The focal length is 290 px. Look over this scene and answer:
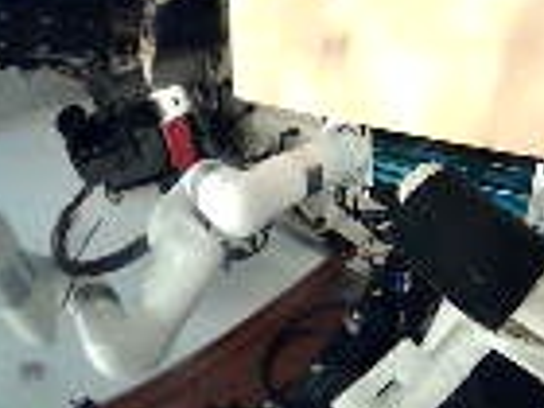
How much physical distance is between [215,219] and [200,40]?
2.264 m

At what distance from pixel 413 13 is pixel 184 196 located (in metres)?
0.471

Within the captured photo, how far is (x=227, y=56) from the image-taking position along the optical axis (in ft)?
7.110

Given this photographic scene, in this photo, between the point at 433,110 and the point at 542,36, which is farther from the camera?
the point at 433,110

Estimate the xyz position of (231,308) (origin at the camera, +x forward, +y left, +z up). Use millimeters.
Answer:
(1729, 246, -578)

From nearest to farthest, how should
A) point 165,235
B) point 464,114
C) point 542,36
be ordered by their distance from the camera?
point 542,36 → point 464,114 → point 165,235

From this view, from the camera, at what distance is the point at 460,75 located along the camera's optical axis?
32.0 centimetres

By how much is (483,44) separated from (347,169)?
1.167 feet

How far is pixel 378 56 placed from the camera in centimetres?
41.6

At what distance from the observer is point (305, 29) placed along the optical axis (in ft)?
1.722

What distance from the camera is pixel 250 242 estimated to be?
5.592 ft

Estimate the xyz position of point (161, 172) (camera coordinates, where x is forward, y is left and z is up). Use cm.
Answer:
(231.3, 83.9, 18.9)

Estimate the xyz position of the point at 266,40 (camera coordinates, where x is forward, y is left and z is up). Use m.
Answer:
(0.636, 0.035, 0.371)

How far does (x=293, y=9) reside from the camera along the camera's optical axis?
0.530m

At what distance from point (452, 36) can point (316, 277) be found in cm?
167.8

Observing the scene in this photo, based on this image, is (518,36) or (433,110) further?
(433,110)

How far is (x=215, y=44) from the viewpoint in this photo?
2.257m

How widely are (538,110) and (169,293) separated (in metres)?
0.552

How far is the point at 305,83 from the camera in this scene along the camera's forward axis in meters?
0.585

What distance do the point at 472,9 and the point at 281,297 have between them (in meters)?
1.688

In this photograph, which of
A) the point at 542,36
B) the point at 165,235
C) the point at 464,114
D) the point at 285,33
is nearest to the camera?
the point at 542,36

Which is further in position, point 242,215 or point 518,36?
point 242,215

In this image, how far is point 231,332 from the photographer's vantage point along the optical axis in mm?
1604
